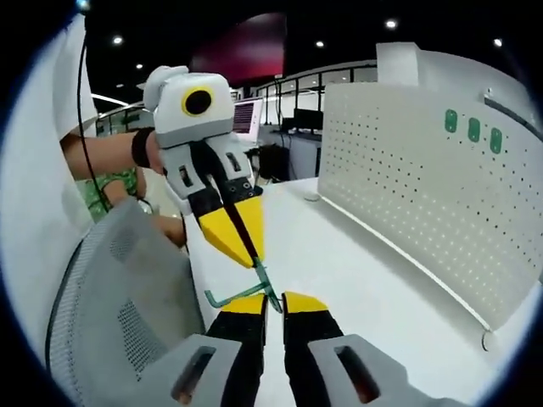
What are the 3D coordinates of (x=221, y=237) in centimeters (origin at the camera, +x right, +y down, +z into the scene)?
(-3.5, 1.9, 11.4)

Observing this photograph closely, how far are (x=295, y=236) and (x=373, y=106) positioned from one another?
0.364 meters

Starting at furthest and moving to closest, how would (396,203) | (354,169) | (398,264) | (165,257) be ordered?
(354,169), (396,203), (398,264), (165,257)

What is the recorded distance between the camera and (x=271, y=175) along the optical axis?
9.263 ft

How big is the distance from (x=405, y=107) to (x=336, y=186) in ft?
1.018

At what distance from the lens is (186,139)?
142 mm

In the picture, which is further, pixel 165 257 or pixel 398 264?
pixel 398 264

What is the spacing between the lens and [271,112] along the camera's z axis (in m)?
5.406

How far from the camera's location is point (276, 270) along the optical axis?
31.9 centimetres

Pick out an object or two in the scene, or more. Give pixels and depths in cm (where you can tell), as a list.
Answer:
- white pegboard [423, 195]: 27.0 cm
- green hook [265, 278]

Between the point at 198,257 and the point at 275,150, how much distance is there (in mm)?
2511

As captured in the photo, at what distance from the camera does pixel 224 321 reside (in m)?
0.069

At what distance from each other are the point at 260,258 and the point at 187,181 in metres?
0.085

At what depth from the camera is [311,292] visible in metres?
0.274

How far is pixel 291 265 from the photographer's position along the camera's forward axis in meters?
0.329

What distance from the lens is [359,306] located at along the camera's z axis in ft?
0.790

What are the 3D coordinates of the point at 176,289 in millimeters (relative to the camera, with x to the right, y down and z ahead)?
(-155, 126, 232)

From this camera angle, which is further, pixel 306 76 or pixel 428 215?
pixel 306 76
